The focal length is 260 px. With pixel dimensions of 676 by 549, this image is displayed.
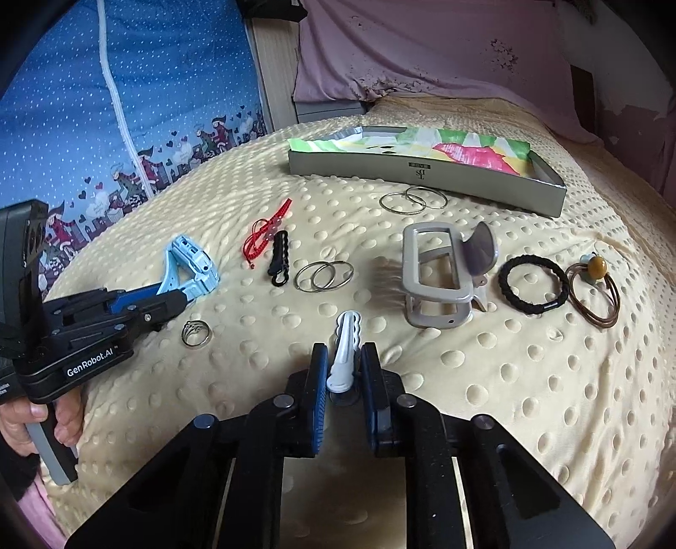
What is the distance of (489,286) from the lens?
14.3 cm

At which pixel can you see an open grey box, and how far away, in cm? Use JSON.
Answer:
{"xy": [422, 173], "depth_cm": 24.4}

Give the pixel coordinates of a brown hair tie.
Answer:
(594, 289)

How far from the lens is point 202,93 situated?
2.374 feet

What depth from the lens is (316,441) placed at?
0.066 meters

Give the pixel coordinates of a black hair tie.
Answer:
(534, 285)

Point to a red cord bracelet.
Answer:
[265, 235]

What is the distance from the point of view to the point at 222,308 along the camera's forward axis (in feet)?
0.544

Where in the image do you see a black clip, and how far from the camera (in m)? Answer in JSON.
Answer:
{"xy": [279, 257], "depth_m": 0.189}

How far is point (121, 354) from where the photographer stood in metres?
0.113

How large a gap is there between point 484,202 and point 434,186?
0.057 m

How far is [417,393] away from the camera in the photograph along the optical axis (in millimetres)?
98

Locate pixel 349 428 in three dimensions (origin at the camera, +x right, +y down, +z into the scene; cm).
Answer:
(0.4, 5.8, 9.4)

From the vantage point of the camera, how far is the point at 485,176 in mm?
210

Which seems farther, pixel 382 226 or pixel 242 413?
pixel 382 226

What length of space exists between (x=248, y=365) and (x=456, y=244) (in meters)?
0.132

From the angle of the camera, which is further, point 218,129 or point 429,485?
point 218,129

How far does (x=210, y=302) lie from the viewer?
6.78 inches

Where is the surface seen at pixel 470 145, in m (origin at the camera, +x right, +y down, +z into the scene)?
(0.234, -0.250, 0.375)

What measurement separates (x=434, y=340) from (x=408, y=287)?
30 millimetres

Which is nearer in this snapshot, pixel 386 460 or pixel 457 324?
pixel 386 460

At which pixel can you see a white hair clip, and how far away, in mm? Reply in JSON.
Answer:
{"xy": [344, 352], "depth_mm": 118}

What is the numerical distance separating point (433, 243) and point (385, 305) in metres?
0.067
